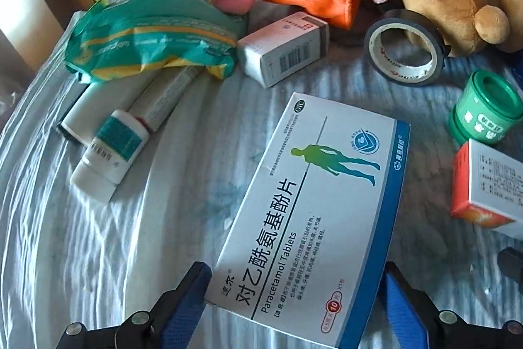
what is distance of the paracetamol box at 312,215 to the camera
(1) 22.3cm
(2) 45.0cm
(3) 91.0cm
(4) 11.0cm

4

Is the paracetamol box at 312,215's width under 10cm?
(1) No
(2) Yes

2

